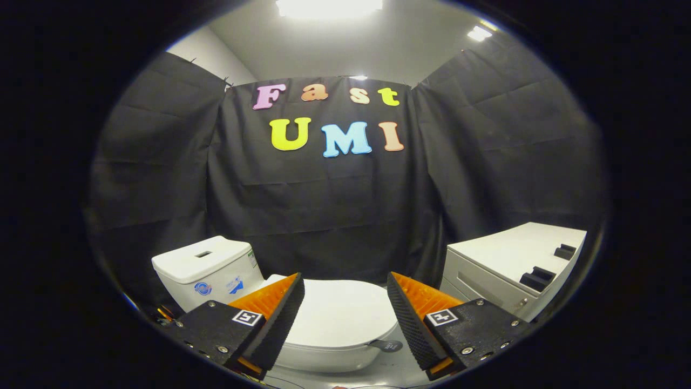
How far does point x=416, y=91 lie from the point of view of this shot, in meters? Roughly is fine. Format: JSON
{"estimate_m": 1.34}
What depth would a depth sensor at the camera report for the white tank at x=208, y=270, in meters? Roughly is fine. Format: JSON
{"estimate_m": 0.30}
distance camera point x=278, y=138
In meters, please. Roughly is fine. Format: JSON
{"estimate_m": 1.20}
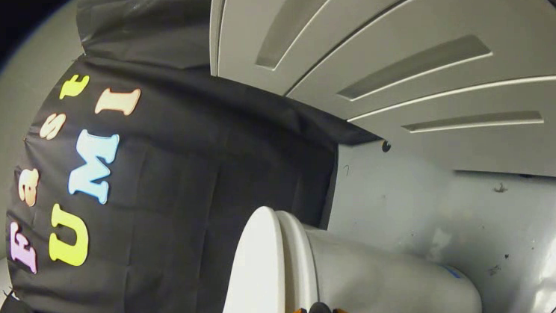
How far does point x=443, y=90 lie from the point of view of this shot, in meters? Roughly is fine. Format: JSON
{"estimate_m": 0.20}
What depth would a depth sensor at the camera report for point x=503, y=169, in meters? Roughly is fine. Format: JSON
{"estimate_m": 0.29}
distance camera point x=398, y=195
In meters, please. Roughly is fine. Format: JSON
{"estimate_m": 0.61}
